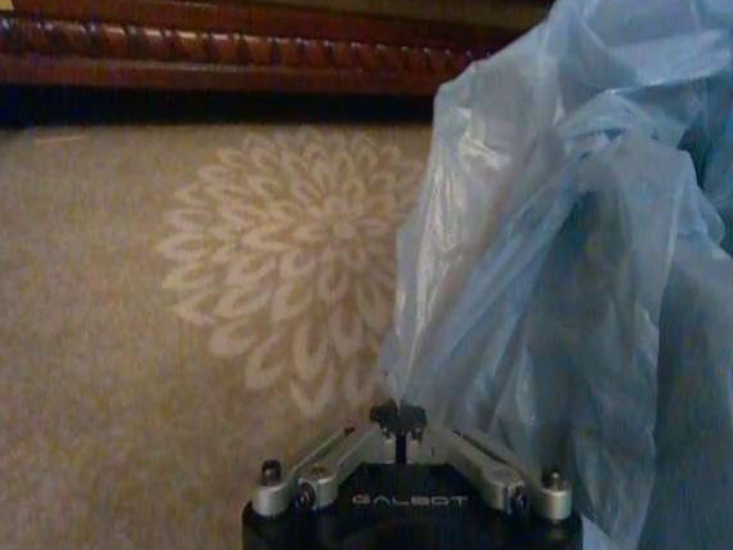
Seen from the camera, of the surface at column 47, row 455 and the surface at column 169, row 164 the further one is the surface at column 169, row 164.
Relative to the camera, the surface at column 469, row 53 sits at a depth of 27.0 inches.
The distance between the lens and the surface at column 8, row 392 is 14.0 inches.
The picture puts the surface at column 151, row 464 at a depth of 13.3 inches.
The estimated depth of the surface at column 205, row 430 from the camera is 14.4 inches.
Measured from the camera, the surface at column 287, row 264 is 20.1 inches away.
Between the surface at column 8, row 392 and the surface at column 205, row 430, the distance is 6.4 inches.
